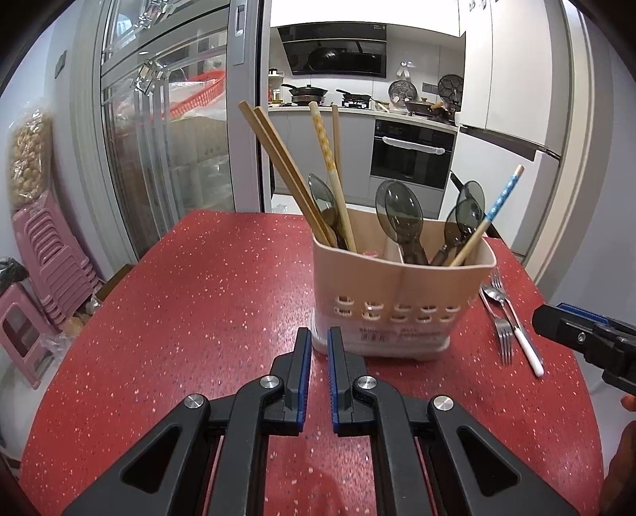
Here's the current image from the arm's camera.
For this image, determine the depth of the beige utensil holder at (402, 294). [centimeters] 18cm.
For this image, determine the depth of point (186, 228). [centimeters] 46cm.
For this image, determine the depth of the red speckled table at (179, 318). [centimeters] 27cm.
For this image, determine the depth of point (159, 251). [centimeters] 39cm.
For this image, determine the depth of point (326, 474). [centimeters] 15cm.
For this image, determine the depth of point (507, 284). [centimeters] 34cm.
